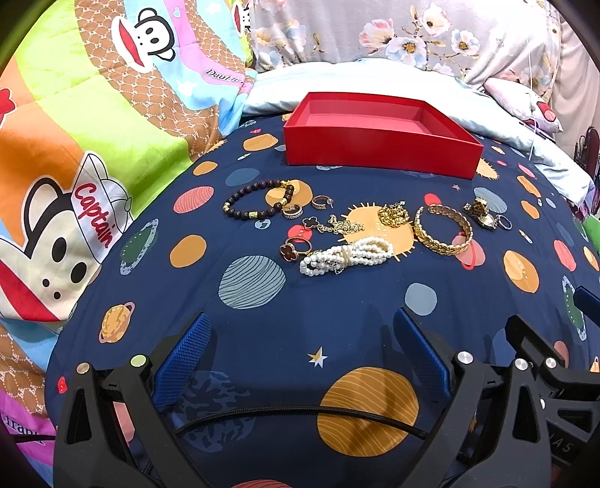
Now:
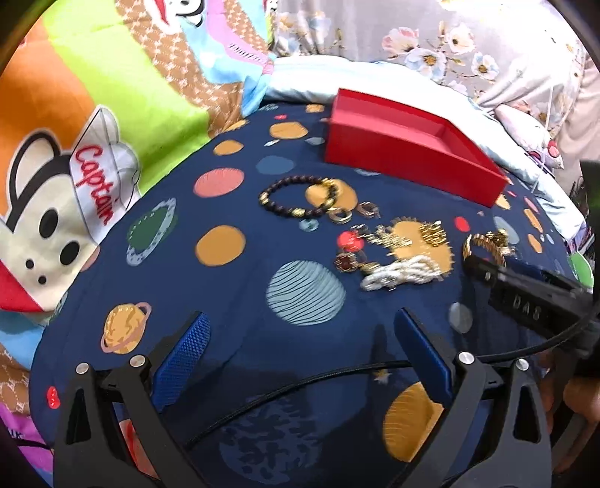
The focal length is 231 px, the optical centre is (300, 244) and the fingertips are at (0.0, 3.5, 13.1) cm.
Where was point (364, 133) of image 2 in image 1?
[321, 131]
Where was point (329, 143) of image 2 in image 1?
[288, 147]
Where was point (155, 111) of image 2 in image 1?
[135, 147]
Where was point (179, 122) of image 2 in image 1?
[158, 152]
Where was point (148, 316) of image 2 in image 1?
[132, 311]
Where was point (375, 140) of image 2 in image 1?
[333, 135]
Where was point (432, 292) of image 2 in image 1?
[385, 272]
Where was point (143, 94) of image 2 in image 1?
[122, 133]
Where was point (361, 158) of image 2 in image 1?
[320, 155]
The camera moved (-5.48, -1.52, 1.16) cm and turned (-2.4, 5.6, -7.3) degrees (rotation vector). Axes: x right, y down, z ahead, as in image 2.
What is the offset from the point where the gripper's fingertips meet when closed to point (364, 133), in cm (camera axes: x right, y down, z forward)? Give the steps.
Match in image 1: (321, 131)
Lens distortion: too large to triangulate
Estimated depth ≈ 20.8 cm
Right of the camera ≈ 6.4 cm
Down from the camera ≈ -11.1 cm
Offset = (right, down, depth) - fingertips = (6.4, -11.1, 20.8) - (0.0, 3.5, 13.1) = (6.4, -14.6, 7.7) cm
Between the fingers? no
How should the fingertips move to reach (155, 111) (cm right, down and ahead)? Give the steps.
Match in image 1: (135, 147)
Lens distortion: too large to triangulate
Estimated depth ≈ 18.3 cm
Right of the camera ≈ -15.7 cm
Down from the camera ≈ -14.3 cm
Offset = (right, down, depth) - fingertips = (-15.7, -14.3, 18.3) - (0.0, 3.5, 13.1) = (-15.7, -17.8, 5.2) cm
Between the fingers? no
